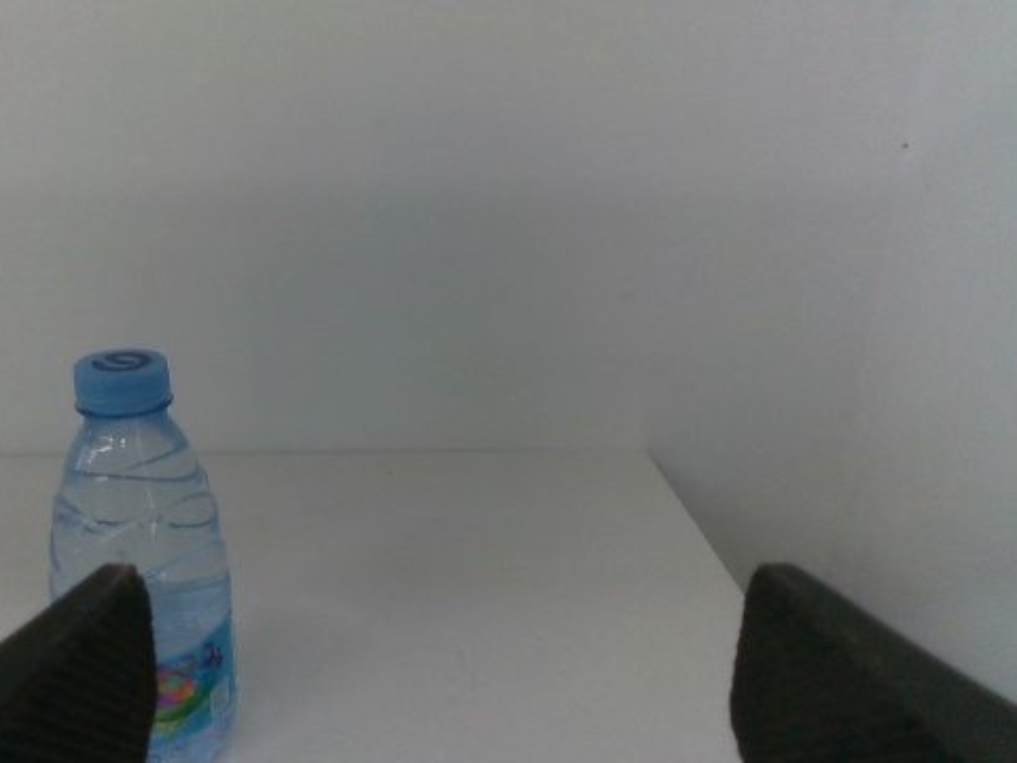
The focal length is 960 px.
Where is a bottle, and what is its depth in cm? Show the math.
Location: (134, 505)
Opposite edges: (52, 562), (223, 552)
Apparent span = sqrt((223 - 52)**2 + (562 - 552)**2) = 171 px
Actual span ~ 5.9 cm
Depth = focal length * actual span / apparent span = 960 * 5.9 / 171 = 33.1 cm
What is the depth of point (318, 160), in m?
0.58
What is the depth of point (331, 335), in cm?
62.0
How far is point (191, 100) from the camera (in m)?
0.56
